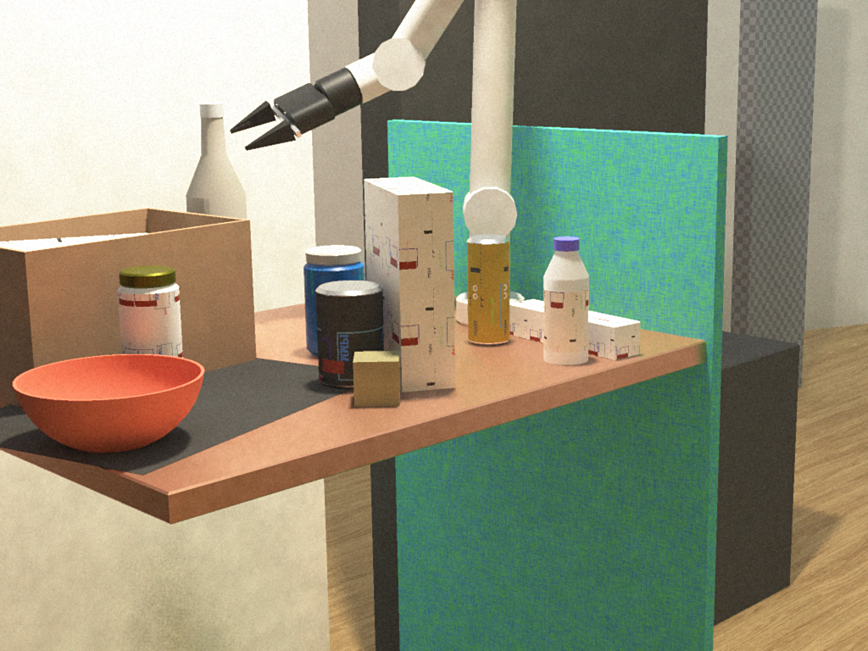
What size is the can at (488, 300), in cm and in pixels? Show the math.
Actual size ~ 13.8 cm
Endpoints: (488, 235), (488, 346)
Apparent size = 346 - 235 = 111 px
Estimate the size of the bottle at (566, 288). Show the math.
Actual size ~ 15.0 cm
Endpoints: (566, 236), (566, 364)
Apparent size = 364 - 236 = 128 px
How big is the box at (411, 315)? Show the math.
Actual size ~ 24.7 cm
Endpoints: (408, 177), (413, 391)
Apparent size = sqrt((413 - 408)**2 + (391 - 177)**2) = 214 px
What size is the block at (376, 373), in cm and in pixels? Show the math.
Actual size ~ 5.9 cm
Endpoints: (376, 351), (376, 405)
Apparent size = 405 - 351 = 54 px
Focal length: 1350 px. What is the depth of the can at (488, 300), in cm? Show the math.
Distance from the camera = focal length * actual size / apparent size = 1350 * 13.8 / 111 = 167.8 cm
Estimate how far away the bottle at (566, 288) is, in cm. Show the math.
Distance from the camera = focal length * actual size / apparent size = 1350 * 15.0 / 128 = 158.2 cm
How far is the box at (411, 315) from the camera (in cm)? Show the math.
Distance from the camera = focal length * actual size / apparent size = 1350 * 24.7 / 214 = 155.8 cm
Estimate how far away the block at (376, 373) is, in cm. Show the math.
Distance from the camera = focal length * actual size / apparent size = 1350 * 5.9 / 54 = 147.5 cm
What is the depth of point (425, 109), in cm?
236.3
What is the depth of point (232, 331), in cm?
160.4
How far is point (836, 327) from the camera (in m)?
5.789
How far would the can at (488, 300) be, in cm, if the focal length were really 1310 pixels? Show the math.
Distance from the camera = focal length * actual size / apparent size = 1310 * 13.8 / 111 = 162.9 cm
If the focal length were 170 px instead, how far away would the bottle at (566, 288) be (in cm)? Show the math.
Distance from the camera = focal length * actual size / apparent size = 170 * 15.0 / 128 = 19.9 cm
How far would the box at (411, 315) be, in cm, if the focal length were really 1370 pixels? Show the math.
Distance from the camera = focal length * actual size / apparent size = 1370 * 24.7 / 214 = 158.1 cm
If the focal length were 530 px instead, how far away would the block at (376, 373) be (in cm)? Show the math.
Distance from the camera = focal length * actual size / apparent size = 530 * 5.9 / 54 = 57.9 cm
